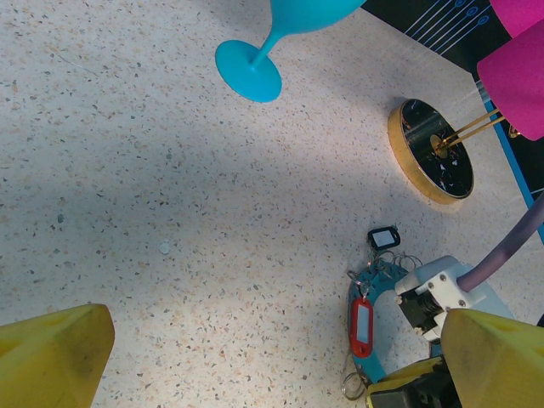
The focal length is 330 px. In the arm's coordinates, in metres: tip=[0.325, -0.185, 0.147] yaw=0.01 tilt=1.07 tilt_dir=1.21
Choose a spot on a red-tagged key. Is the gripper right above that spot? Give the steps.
Red-tagged key: at (361, 312)
Going straight down, the gripper lands at: (151, 351)
Offset right in the image ≈ 0.171 m
Offset up in the image ≈ 0.038 m
Image right, in the arm's axes = (cos(yaw), sin(yaw)) = (cos(0.01), sin(0.01)) = (1.000, 0.010)
Image up, in the arm's axes = (-sin(yaw), cos(yaw)) = (-0.010, 1.000)
Move = offset right × image right + offset up × image up = 0.171 × (1.000, 0.010) + 0.038 × (-0.010, 1.000) = (0.171, 0.040) m
Goal = tip + move = (0.325, -0.185) + (0.171, 0.040) = (0.496, -0.145) m
Length of the move = √(0.171² + 0.040²) = 0.176 m
Lined up (within 0.02 m)? 0.176 ≥ 0.02, so no
